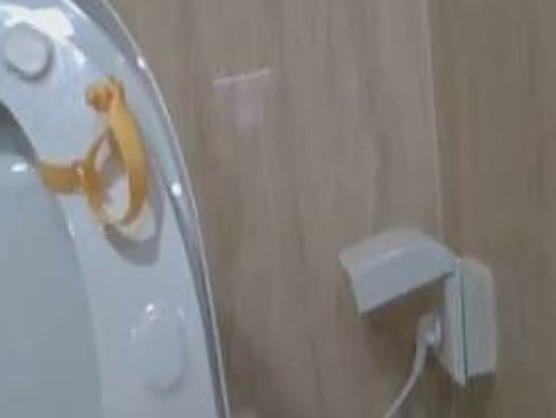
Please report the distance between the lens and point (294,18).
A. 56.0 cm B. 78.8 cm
B.
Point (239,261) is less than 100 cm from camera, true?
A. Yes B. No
A.
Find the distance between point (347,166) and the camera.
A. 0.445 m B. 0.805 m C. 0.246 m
B.
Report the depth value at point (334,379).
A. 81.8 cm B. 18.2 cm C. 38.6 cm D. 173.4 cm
A.
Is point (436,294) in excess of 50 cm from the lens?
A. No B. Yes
B.
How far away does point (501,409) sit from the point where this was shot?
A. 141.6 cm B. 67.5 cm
B.
